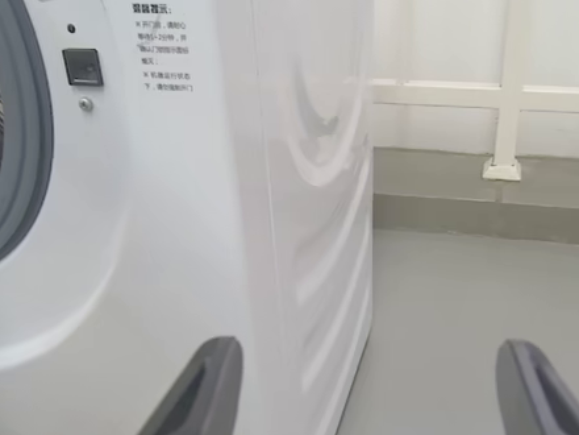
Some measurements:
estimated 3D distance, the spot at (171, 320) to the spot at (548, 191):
943 mm
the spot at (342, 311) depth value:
725 mm
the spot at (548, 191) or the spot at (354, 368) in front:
The spot at (354, 368)
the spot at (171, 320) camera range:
451 mm
